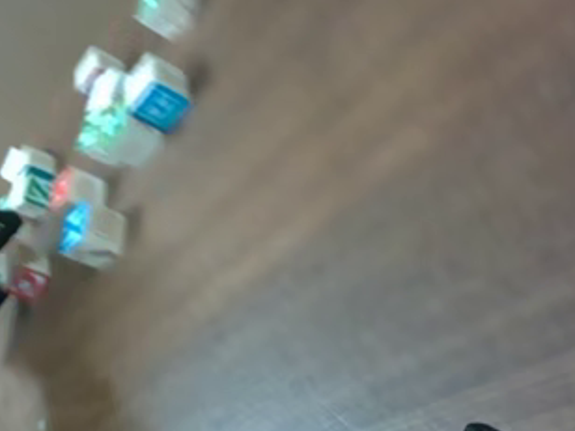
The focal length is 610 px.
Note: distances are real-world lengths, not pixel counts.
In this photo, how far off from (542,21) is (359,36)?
0.277 ft

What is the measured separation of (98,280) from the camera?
0.387 m

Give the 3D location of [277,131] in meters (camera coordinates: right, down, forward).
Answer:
(-0.006, -0.041, 0.304)

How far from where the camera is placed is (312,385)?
0.752 ft

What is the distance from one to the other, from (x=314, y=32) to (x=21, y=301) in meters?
0.328

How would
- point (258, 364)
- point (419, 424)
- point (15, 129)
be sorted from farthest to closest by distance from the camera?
point (15, 129) → point (258, 364) → point (419, 424)

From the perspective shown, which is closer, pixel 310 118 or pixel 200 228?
pixel 310 118

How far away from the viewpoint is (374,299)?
0.224 m

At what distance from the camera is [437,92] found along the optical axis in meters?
0.241

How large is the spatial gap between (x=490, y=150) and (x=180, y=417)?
172 millimetres

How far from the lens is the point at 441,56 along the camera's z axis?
9.70 inches

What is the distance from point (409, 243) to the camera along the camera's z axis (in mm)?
223

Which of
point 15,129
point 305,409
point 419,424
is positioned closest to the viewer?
point 419,424

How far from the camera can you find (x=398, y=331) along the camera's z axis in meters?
0.213

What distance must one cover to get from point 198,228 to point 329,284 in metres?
0.103

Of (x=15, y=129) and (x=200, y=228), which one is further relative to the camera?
(x=15, y=129)

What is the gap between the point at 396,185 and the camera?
0.238 m

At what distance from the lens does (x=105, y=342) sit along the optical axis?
34.9cm

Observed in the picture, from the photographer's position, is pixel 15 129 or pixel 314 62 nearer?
pixel 314 62

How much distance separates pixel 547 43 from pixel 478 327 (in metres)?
0.095

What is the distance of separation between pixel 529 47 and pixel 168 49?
0.280 meters

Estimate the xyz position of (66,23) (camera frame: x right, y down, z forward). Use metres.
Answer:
(-0.215, -0.189, 0.565)

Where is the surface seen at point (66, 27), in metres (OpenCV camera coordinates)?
(-0.216, -0.186, 0.569)
